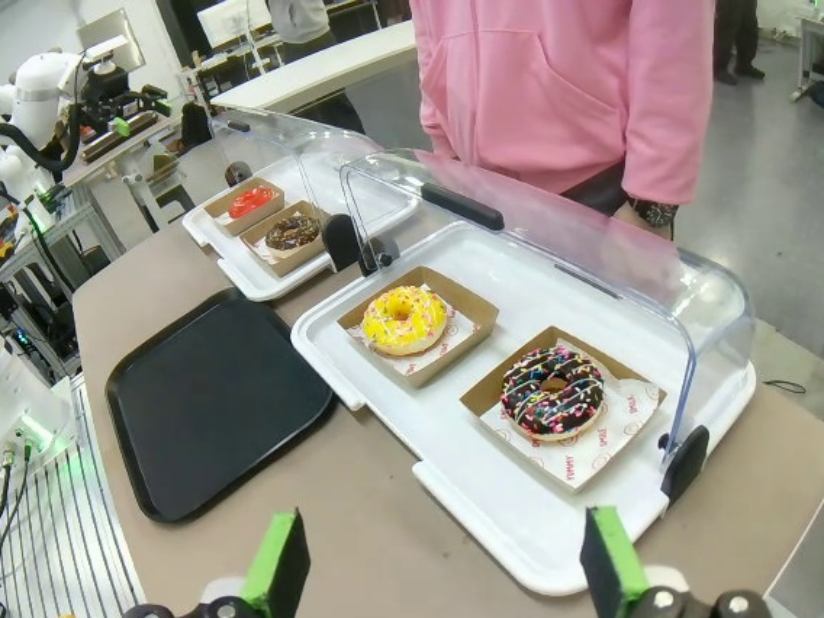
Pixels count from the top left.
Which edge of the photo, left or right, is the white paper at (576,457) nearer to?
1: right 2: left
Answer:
1
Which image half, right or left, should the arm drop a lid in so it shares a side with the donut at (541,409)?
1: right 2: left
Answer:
1
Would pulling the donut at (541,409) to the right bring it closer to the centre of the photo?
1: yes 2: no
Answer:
2
